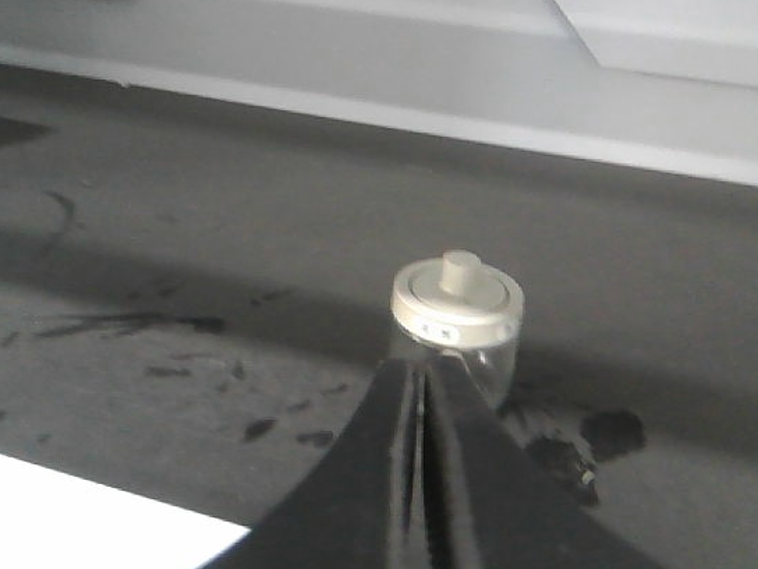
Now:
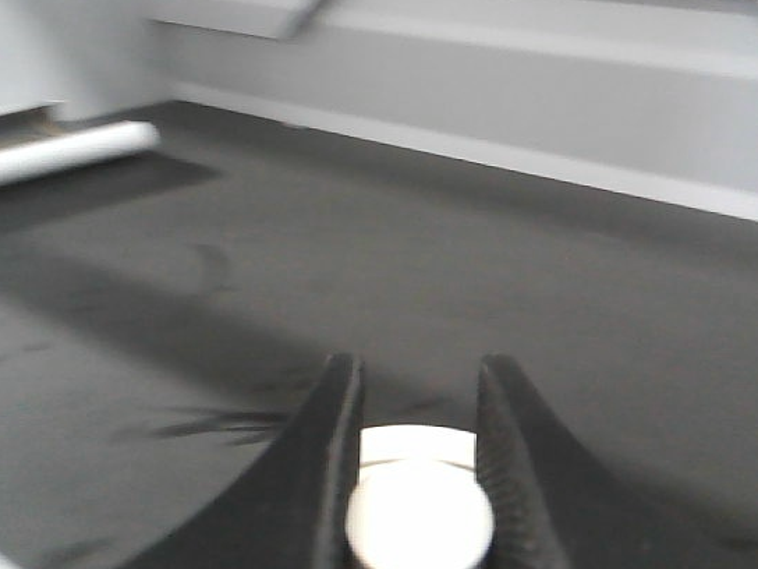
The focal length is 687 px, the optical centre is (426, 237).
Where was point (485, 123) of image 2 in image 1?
[311, 76]
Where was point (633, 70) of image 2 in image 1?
[434, 26]
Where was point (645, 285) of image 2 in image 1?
[450, 201]
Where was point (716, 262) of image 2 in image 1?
[505, 182]
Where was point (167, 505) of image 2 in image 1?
[62, 381]
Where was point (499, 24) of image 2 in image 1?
out of view
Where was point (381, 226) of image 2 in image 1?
[221, 169]
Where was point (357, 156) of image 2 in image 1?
[191, 111]
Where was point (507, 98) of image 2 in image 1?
[329, 53]
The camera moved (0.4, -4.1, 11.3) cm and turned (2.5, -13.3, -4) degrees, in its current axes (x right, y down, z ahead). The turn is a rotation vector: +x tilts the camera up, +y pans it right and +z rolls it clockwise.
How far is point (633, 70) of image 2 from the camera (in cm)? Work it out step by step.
In image 1: (434, 26)
Lens distortion: small
Corrected for the turn = (434, 26) rotated by (-2.5, 13.3, 4) degrees = (610, 59)
Shift in x = 610 − 633 = -23 px
Pixels from centre = 610 − 426 = 184 px
Depth = (focal length × move right − pixels from centre × move ahead) ÷ shift = (687 × 0.4 − 184 × 11.3) ÷ (-23) = (274.8 − 2079.2) ÷ (-23) = -1804.4 ÷ (-23) = 78.5 cm
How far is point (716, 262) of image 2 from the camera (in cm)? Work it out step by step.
In image 1: (505, 182)
Lens distortion: small
Corrected for the turn = (505, 182) rotated by (-2.5, 13.3, 4) degrees = (677, 222)
Shift in y = 222 − 262 = -40 px
Pixels from centre = 222 − 237 = -15 px
Depth = (focal length × move down − pixels from centre × move ahead) ÷ shift = (687 × (-4.1) − (-15) × 11.3) ÷ (-40) = (-2816.7 − (-169.5)) ÷ (-40) = -2647.2 ÷ (-40) = 66.2 cm
